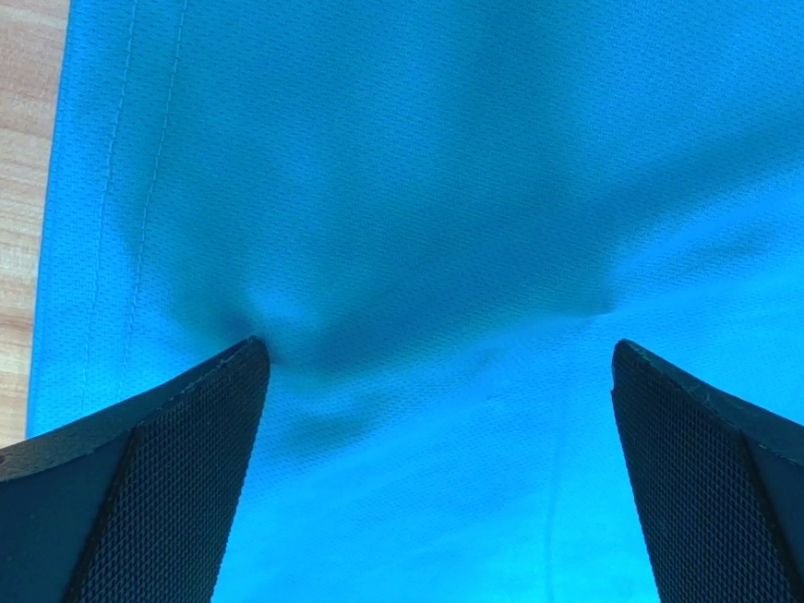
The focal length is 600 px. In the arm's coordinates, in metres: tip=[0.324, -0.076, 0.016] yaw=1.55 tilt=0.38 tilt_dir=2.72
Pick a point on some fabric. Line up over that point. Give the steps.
Fabric: at (447, 158)
Going straight down, the gripper lands at: (433, 333)
Error right in the picture ≈ 0.003 m
Error up in the picture ≈ 0.048 m
Picture right, in the arm's axes = (cos(yaw), sin(yaw)) = (cos(1.55), sin(1.55)) = (0.021, 1.000)
Picture up, in the arm's axes = (-sin(yaw), cos(yaw)) = (-1.000, 0.021)
Move = error right × picture right + error up × picture up = 0.003 × (0.021, 1.000) + 0.048 × (-1.000, 0.021) = (-0.048, 0.004) m
Goal = tip + move = (0.324, -0.076) + (-0.048, 0.004) = (0.276, -0.072) m
Distance to move = √((-0.048)² + 0.004²) = 0.048 m
Lined up to begin with (within 0.02 m)? 0.048 ≥ 0.02, so no
